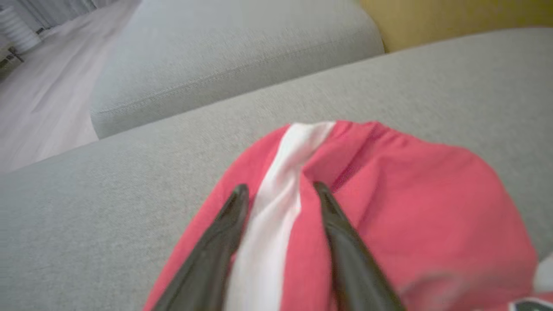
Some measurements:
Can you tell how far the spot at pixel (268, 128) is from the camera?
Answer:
Somewhere near 17.9 cm.
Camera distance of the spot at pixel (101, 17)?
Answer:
Its depth is about 217.7 cm.
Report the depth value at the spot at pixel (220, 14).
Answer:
Depth: 40.0 cm.
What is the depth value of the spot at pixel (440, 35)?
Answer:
Around 32.3 cm.
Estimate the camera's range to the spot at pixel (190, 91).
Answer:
That's 34.5 cm.
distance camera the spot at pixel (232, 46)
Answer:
Estimated at 34.8 cm.
